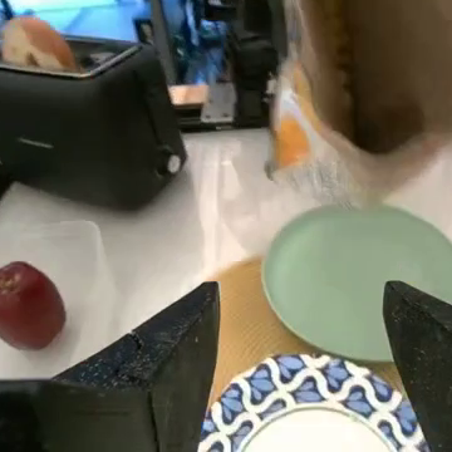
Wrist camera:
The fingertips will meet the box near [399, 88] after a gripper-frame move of 0.03m right, 0.05m up and 0.02m forward.
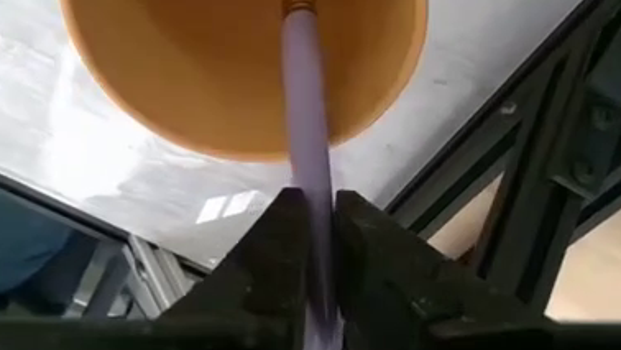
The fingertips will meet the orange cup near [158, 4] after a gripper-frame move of 0.04m left, 0.03m up and 0.05m forward.
